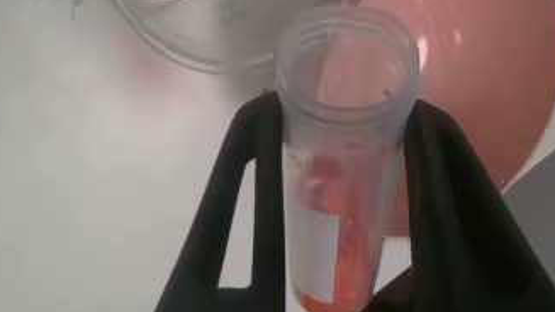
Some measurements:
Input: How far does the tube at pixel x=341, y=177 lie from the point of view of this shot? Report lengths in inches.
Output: It's about 5.0 in away.
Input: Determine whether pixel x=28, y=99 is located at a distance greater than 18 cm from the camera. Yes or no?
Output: yes
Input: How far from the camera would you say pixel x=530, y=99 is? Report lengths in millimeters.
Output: That's 292 mm.
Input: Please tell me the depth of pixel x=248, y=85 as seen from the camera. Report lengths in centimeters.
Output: Pixel x=248, y=85 sits about 28.6 cm away.
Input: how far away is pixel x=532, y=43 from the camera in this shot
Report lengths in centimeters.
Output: Roughly 27.9 cm from the viewpoint.
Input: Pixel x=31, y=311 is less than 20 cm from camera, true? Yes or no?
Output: no
